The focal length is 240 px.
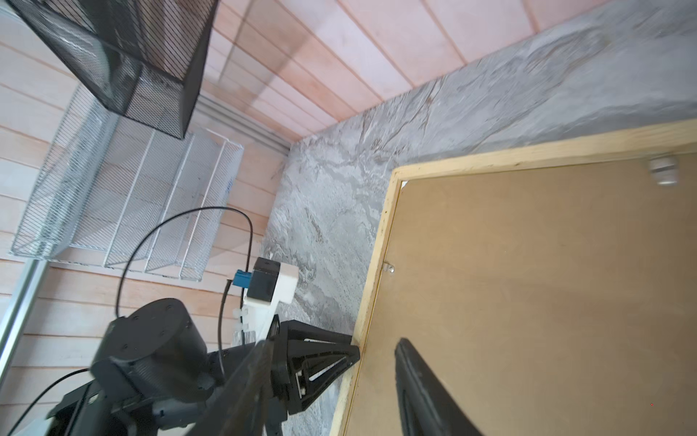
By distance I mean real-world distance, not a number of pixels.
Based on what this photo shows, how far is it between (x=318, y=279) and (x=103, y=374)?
0.27 meters

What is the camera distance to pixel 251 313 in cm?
23.1

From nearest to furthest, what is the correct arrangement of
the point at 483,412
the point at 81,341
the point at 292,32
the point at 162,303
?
the point at 483,412
the point at 162,303
the point at 292,32
the point at 81,341

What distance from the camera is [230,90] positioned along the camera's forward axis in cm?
57.2

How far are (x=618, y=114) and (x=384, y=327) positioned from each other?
0.25 m

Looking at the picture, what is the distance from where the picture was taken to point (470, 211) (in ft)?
0.73

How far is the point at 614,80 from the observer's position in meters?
0.18

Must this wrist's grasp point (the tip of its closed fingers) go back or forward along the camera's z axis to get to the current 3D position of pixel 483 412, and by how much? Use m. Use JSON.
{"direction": "forward", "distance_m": 0.079}

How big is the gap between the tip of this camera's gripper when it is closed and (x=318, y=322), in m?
0.30

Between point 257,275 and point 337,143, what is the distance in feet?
1.11

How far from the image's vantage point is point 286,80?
459 mm

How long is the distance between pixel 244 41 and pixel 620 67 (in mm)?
448

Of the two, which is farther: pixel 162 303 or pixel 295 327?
pixel 295 327

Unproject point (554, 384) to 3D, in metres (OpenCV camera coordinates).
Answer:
(0.137, 0.098, 0.149)

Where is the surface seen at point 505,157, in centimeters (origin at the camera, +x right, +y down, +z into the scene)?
(14.8, -4.5, 20.6)

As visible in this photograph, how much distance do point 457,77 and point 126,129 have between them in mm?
696

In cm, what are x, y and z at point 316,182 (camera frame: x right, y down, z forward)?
(-3.4, -6.3, 52.5)

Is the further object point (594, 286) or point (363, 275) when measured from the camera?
point (363, 275)

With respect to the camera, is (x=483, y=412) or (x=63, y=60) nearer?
(x=483, y=412)

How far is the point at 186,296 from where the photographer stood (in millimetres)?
685

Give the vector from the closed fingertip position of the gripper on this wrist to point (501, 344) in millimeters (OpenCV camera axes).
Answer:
(124, 38, 82)

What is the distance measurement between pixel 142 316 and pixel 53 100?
0.61 m

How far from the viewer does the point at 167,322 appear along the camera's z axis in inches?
8.35

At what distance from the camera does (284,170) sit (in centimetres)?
71.8

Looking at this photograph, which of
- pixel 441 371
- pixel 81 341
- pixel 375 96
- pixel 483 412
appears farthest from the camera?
pixel 81 341

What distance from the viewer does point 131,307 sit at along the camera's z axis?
62.2 cm

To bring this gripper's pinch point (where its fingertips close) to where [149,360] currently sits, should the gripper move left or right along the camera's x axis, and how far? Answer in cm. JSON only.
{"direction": "left", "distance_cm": 14.2}
